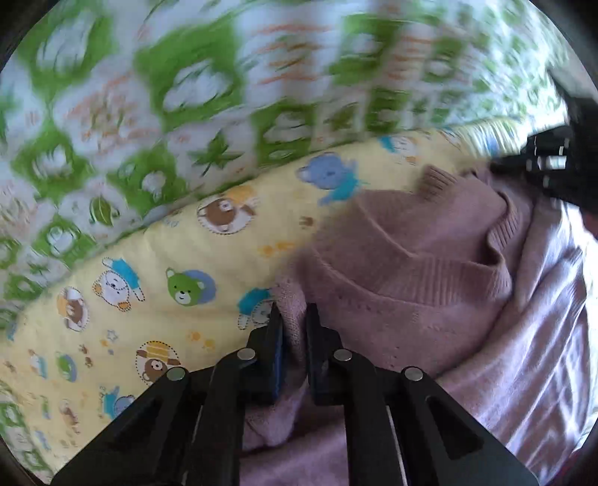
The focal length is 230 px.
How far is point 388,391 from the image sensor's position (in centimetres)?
6.1

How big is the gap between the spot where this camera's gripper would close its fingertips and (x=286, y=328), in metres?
0.034

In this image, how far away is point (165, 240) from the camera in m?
0.113

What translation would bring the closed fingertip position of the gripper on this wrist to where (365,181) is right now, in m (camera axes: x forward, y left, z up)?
(0.009, -0.046, 0.079)

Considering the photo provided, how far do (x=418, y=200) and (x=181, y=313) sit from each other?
0.159 metres

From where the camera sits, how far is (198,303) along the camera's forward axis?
112mm

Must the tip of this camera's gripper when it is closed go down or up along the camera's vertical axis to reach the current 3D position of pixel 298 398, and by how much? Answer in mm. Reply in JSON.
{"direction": "down", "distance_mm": 32}

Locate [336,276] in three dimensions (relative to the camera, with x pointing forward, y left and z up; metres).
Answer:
(0.112, -0.020, -0.013)

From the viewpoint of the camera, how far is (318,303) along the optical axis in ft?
0.370

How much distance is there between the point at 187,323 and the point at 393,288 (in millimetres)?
112

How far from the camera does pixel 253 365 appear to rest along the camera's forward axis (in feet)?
0.232

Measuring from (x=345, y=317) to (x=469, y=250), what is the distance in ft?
0.329

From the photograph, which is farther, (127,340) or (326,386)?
(127,340)

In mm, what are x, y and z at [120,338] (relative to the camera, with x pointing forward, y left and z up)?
(116, 120, -61)

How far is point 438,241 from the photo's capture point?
0.119 metres

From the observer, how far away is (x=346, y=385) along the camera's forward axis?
2.51 inches

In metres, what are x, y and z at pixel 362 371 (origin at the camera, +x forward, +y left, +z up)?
(0.064, -0.022, -0.039)

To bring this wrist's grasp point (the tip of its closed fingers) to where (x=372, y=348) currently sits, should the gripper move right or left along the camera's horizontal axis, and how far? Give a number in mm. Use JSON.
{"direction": "right", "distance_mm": 39}

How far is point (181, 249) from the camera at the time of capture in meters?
0.113

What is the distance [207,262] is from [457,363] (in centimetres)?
15.6

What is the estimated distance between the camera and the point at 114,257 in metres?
0.118

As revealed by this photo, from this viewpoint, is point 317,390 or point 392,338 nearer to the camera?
point 317,390

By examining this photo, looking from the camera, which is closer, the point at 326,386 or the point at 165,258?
the point at 326,386

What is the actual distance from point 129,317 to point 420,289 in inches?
6.91

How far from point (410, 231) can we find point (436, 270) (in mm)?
27
